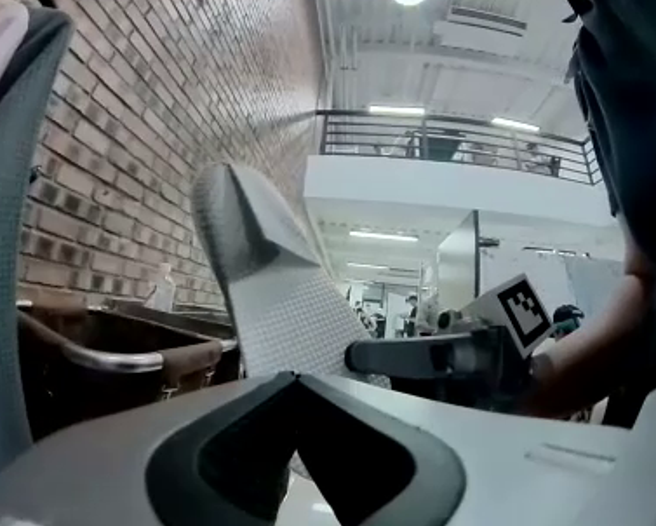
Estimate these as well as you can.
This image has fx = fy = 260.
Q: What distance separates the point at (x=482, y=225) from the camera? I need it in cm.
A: 340.4 centimetres or so.
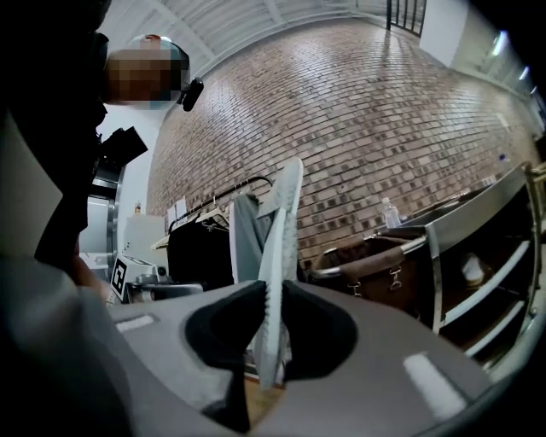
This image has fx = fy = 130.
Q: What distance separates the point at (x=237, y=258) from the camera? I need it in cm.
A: 37.2 centimetres or so.
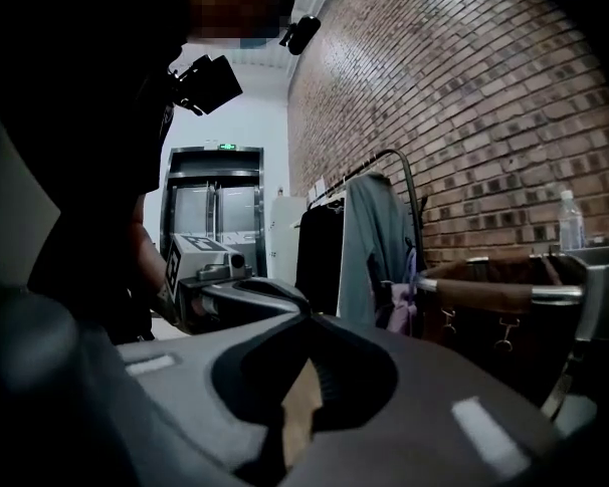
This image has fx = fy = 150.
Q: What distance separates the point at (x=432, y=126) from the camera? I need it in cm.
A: 45.3 centimetres or so.
